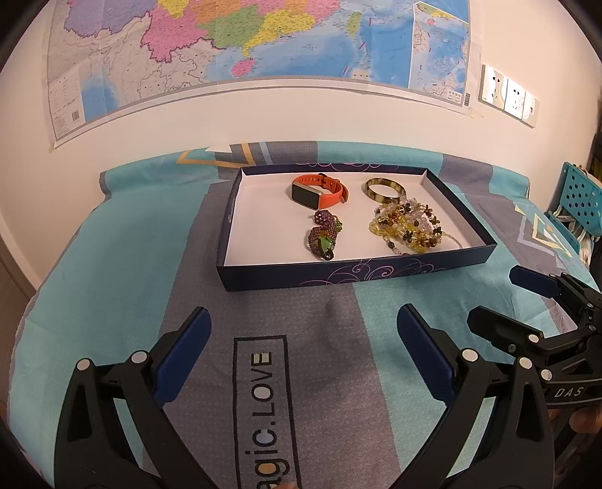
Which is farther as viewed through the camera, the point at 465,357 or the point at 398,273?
the point at 398,273

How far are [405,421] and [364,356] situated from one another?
0.061 metres

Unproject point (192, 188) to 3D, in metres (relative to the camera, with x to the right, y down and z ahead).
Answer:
(-0.172, -0.084, 0.325)

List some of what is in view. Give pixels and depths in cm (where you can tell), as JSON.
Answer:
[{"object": "orange smartwatch", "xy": [318, 191], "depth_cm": 26.3}, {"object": "navy tray", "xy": [376, 271], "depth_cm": 19.3}, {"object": "purple-and-green beaded bracelet", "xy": [323, 237]}, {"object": "tortoiseshell bangle", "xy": [385, 188]}]

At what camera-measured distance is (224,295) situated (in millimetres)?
187

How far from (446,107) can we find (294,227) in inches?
14.92

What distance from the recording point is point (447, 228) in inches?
10.33

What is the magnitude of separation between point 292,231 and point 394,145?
0.274m

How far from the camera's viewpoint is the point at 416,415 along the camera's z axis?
0.365ft

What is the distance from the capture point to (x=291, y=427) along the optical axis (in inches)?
4.38

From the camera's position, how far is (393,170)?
328 mm

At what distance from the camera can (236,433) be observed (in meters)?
0.104

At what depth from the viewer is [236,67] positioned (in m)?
0.272

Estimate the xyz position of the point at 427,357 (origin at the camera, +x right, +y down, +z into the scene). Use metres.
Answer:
(0.050, 0.046, 0.075)

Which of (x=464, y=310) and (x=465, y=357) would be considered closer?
(x=465, y=357)

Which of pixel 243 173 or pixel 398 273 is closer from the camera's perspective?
pixel 398 273

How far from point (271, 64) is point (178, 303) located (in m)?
0.346

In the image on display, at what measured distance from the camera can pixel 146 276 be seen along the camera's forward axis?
0.196 m
